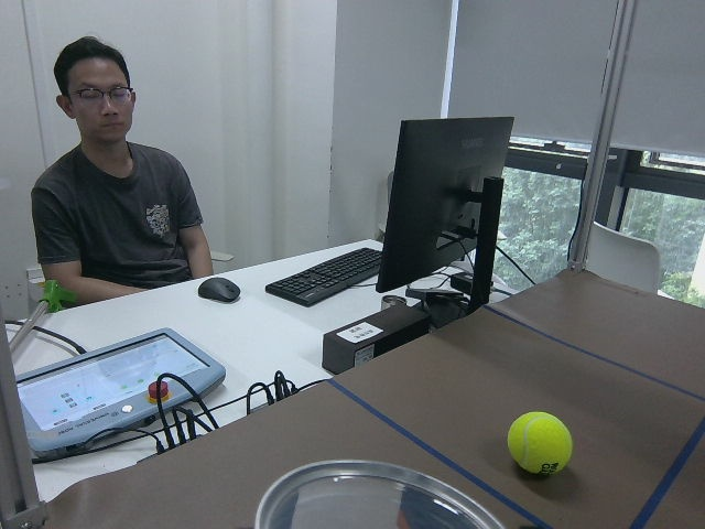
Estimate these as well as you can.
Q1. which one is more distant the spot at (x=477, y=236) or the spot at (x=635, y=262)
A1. spot at (x=635, y=262)

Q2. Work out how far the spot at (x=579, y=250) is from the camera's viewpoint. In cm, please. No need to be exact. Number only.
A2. 121

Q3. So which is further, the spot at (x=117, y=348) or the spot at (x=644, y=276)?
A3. spot at (x=644, y=276)

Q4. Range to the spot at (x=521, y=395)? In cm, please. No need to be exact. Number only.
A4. 72

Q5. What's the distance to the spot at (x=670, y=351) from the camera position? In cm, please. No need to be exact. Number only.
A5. 87

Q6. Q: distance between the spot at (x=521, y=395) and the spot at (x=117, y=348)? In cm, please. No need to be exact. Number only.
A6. 69

